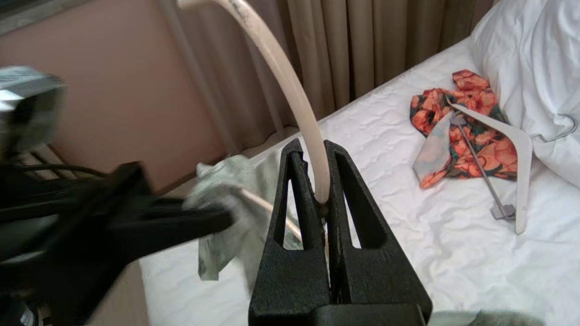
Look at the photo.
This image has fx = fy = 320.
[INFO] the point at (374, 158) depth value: 0.98 m
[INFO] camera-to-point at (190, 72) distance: 1.64 m
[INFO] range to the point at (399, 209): 0.84 m
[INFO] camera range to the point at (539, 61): 0.83 m
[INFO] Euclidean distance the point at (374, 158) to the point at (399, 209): 0.20 m
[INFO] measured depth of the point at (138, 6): 1.37 m
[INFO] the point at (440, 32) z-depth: 1.90 m
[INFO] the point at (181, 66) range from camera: 1.62 m
